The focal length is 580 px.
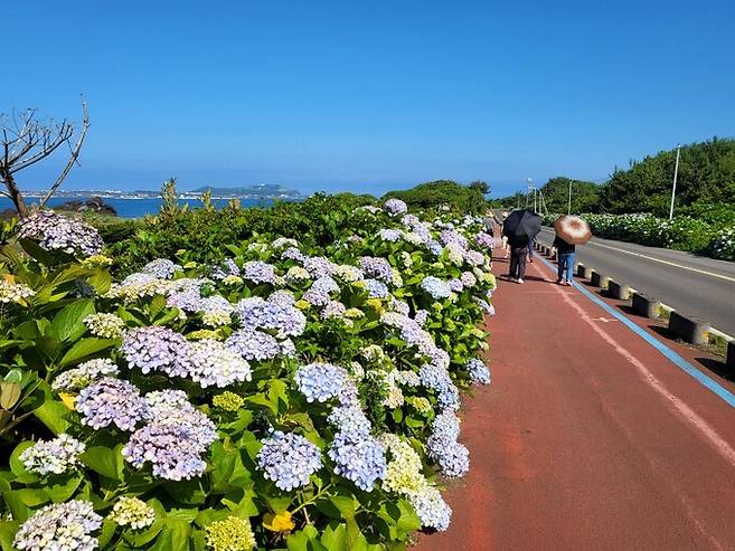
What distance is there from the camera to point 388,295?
12.3ft

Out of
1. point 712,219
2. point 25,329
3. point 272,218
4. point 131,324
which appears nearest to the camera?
point 25,329

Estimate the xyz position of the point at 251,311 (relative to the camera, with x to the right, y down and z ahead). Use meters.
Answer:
(-0.47, 0.15, 2.37)

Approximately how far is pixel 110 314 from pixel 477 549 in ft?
7.62

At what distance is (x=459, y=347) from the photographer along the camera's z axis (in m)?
4.63

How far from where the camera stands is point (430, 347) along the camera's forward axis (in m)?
3.35

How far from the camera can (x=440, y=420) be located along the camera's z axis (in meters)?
3.20

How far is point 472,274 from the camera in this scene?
18.0 ft

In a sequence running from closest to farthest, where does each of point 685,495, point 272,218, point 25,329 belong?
point 25,329 → point 685,495 → point 272,218

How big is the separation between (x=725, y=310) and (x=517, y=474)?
9.18 metres

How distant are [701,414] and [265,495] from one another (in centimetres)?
471

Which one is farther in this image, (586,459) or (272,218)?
(272,218)

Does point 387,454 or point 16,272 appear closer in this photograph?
point 387,454

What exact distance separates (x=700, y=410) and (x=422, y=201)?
10.9m

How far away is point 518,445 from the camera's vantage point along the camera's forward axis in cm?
444

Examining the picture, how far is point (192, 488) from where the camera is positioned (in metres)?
1.61

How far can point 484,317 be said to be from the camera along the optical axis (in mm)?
8662

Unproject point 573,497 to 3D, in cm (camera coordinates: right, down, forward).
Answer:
(130, 140, 367)

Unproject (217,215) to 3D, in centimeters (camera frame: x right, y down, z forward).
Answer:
(-180, -73, 701)

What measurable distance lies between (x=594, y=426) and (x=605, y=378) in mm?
1374

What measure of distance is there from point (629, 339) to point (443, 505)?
19.4ft

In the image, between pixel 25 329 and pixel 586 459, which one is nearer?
pixel 25 329

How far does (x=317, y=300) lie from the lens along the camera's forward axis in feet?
9.71
